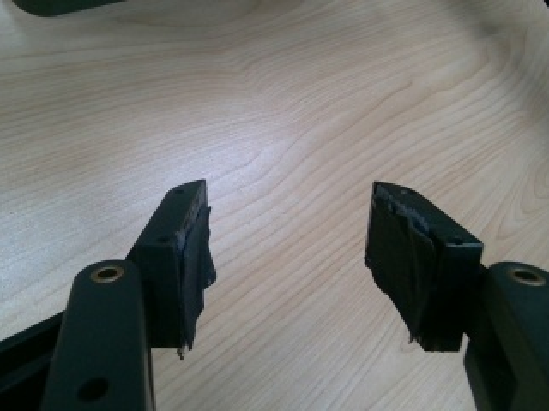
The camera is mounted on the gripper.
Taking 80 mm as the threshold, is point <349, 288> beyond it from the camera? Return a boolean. true
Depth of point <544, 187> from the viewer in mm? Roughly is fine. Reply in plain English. Roughly 327 mm.
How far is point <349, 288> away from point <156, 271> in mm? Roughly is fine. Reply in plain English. Straight line: 145 mm.
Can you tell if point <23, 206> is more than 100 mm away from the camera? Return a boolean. true
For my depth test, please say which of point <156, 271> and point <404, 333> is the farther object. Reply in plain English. I'd go with point <404, 333>.
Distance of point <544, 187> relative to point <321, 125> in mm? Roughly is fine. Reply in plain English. Somewhere around 225 mm.
